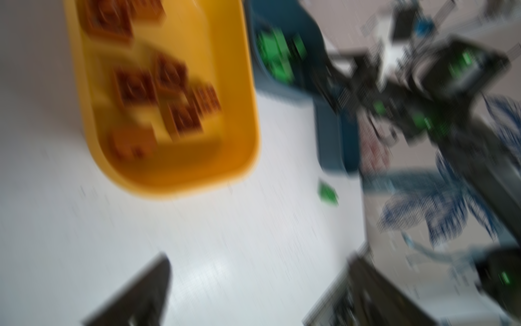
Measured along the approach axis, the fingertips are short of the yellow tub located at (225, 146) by 7.1 inches.
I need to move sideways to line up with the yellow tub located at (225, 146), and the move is 1.8 inches left.
